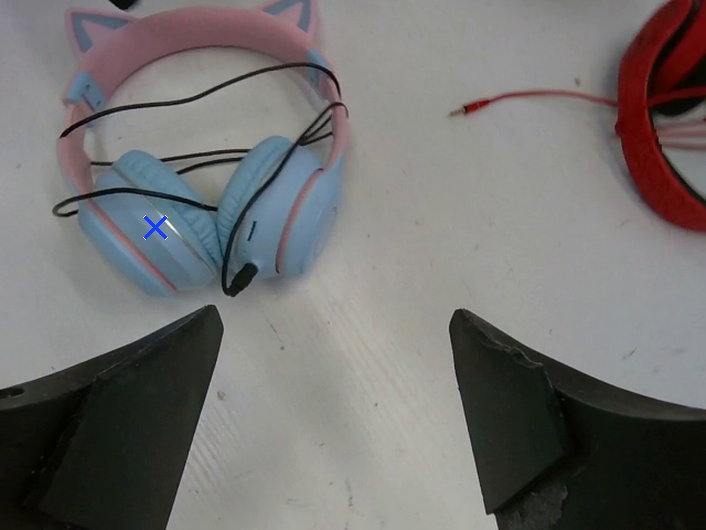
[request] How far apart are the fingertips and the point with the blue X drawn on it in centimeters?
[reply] 12.7 cm
